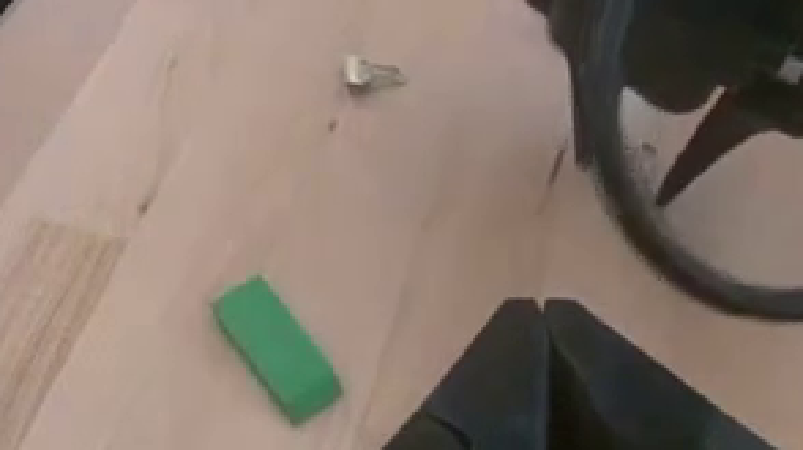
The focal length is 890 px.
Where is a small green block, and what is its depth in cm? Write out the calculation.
Location: (290, 366)
Opposite edges: (234, 290), (322, 408)
Apparent span = √((322 - 234)² + (408 - 290)²) = 147 px
Actual span ≈ 4.9 cm
Distance = focal length · actual span / apparent span = 890 · 4.9 / 147 = 29.7 cm
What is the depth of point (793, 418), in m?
0.294
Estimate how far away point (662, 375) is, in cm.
8.3
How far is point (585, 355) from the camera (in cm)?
8.7
